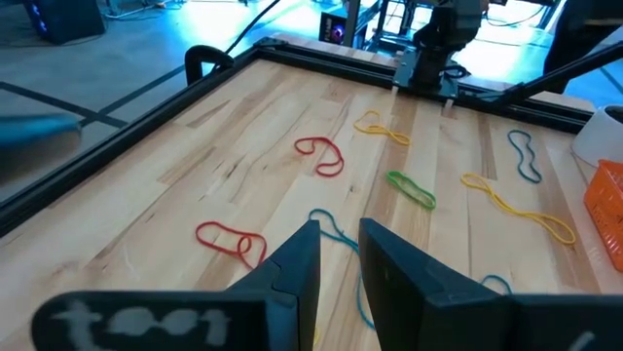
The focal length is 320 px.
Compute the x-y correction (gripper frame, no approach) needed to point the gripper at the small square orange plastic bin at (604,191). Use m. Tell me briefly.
You'd move 0.349 m to the right and 0.091 m down.
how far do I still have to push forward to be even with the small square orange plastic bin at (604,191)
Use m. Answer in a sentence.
Ignoring sideways offset, the small square orange plastic bin is ahead of the fingertips along the approach axis by 0.262 m.
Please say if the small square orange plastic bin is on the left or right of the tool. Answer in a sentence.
To grasp the small square orange plastic bin, the jaws have to slide right.
